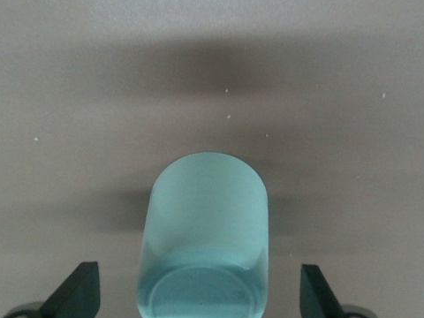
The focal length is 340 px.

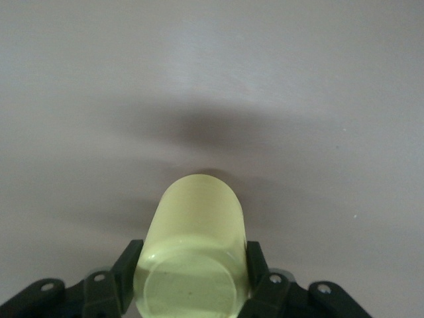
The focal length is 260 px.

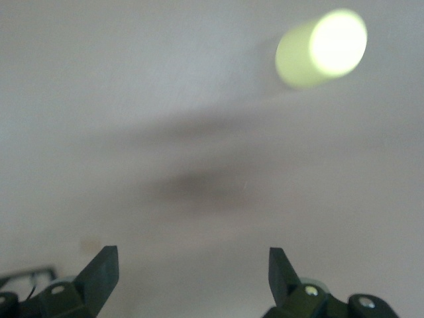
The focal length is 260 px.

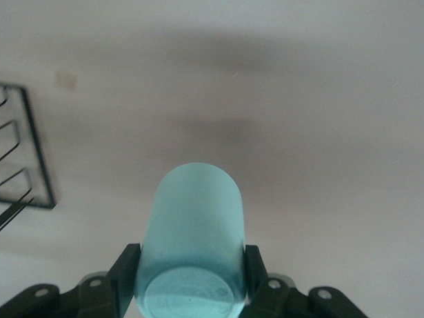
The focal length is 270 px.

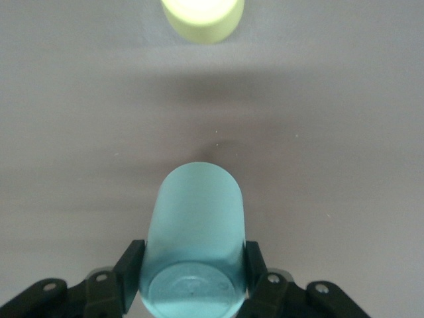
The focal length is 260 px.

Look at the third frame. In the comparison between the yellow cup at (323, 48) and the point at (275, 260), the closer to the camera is the point at (275, 260).
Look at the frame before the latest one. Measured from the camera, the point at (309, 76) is 341 millimeters away.
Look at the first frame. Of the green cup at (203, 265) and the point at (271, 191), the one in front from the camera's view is the green cup at (203, 265).
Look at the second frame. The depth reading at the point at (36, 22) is 205 millimeters.
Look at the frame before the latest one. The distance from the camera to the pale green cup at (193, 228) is 133 millimeters.
